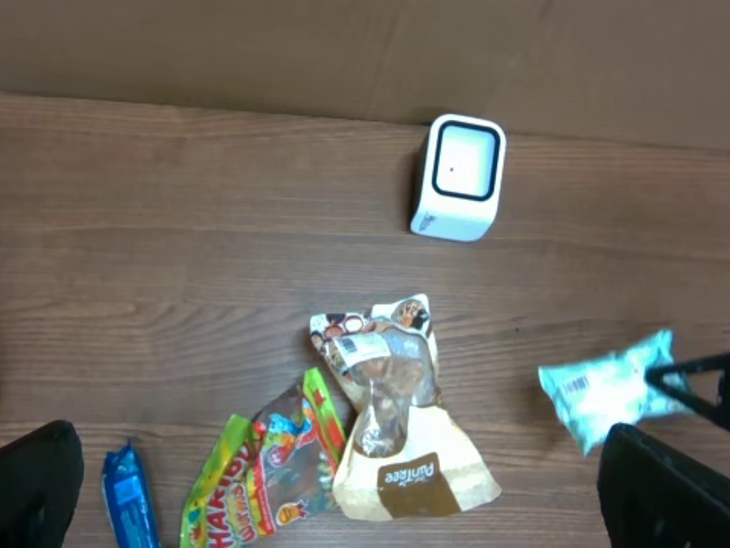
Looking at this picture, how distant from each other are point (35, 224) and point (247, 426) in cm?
32.0

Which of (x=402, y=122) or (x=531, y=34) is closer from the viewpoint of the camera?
(x=531, y=34)

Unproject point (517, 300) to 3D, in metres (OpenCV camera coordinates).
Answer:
(0.182, 0.032, 0.602)

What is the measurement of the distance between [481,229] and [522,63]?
0.192 meters

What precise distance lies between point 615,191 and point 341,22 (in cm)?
43.0

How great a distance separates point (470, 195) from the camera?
22.03 inches

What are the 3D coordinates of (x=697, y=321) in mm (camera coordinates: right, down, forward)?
(418, 60, 642)

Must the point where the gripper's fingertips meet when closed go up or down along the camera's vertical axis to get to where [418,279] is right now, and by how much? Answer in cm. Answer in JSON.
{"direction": "up", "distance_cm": 2.8}

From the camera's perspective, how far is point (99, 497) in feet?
0.282

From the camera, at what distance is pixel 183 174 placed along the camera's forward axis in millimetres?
569

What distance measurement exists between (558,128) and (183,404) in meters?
0.588

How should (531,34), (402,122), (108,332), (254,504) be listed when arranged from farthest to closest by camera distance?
(402,122), (531,34), (108,332), (254,504)

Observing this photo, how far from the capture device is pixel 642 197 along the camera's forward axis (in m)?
0.691

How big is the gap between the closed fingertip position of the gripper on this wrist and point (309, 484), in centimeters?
39.8

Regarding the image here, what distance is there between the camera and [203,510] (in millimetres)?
435

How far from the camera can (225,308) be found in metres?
0.529

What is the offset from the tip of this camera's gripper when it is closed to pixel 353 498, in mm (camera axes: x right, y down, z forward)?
(-5, 174, 362)

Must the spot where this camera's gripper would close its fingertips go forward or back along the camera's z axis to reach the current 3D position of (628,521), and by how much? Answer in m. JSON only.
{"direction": "back", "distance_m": 0.021}

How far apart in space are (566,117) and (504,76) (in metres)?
0.130

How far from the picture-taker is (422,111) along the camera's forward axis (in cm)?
64.3

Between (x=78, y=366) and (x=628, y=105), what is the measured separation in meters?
0.713

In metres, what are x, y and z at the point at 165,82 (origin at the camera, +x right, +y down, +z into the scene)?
(-0.239, -0.228, 0.575)

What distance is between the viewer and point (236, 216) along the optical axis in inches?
22.27

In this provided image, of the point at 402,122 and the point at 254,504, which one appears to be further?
the point at 402,122

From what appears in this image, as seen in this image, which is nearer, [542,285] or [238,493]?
[238,493]

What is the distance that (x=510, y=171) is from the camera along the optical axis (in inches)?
26.08

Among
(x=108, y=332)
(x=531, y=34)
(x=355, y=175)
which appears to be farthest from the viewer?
(x=355, y=175)
